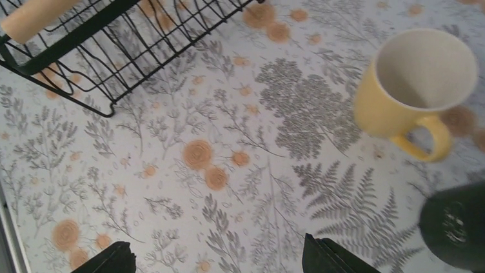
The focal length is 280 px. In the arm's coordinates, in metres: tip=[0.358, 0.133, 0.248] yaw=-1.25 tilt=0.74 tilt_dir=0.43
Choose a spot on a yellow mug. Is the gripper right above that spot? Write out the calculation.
Yellow mug: pixel (419, 80)
Going straight down, the gripper lands at: (248, 245)
Offset right in the image ≈ 0.184 m
Offset up in the image ≈ 0.163 m
Image right, in the arm's axes = (cos(yaw), sin(yaw)) = (cos(-1.25), sin(-1.25)) = (0.315, -0.949)
Image up, in the arm's axes = (-sin(yaw), cos(yaw)) = (0.949, 0.315)
Move = offset right × image right + offset up × image up = 0.184 × (0.315, -0.949) + 0.163 × (0.949, 0.315) = (0.213, -0.123) m
Goal = tip + move = (0.358, 0.133) + (0.213, -0.123) = (0.571, 0.010) m
Distance to move = √(0.213² + (-0.123)²) = 0.246 m
Lined up (within 0.02 m)? 0.246 ≥ 0.02, so no
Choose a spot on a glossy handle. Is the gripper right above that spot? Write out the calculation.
Glossy handle: pixel (431, 122)
Going straight down, the gripper lands at: (248, 245)
Offset right in the image ≈ 0.161 m
Offset up in the image ≈ 0.100 m
Image right, in the arm's axes = (cos(yaw), sin(yaw)) = (cos(-1.25), sin(-1.25)) = (0.315, -0.949)
Image up, in the arm's axes = (-sin(yaw), cos(yaw)) = (0.949, 0.315)
Move = offset right × image right + offset up × image up = 0.161 × (0.315, -0.949) + 0.100 × (0.949, 0.315) = (0.146, -0.121) m
Goal = tip + move = (0.358, 0.133) + (0.146, -0.121) = (0.504, 0.012) m
Distance to move = √(0.146² + (-0.121)²) = 0.190 m
Lined up (within 0.02 m)? 0.190 ≥ 0.02, so no
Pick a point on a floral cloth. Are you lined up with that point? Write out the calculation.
Floral cloth: pixel (231, 164)
Going straight down, the gripper lands at: (248, 245)
Offset right in the image ≈ -0.018 m
Offset up in the image ≈ 0.098 m
Image right, in the arm's axes = (cos(yaw), sin(yaw)) = (cos(-1.25), sin(-1.25)) = (0.315, -0.949)
Image up, in the arm's axes = (-sin(yaw), cos(yaw)) = (0.949, 0.315)
Move = offset right × image right + offset up × image up = -0.018 × (0.315, -0.949) + 0.098 × (0.949, 0.315) = (0.087, 0.048) m
Goal = tip + move = (0.358, 0.133) + (0.087, 0.048) = (0.445, 0.181) m
Distance to move = √(0.087² + 0.048²) = 0.099 m
Lined up (within 0.02 m)? 0.099 ≥ 0.02, so no
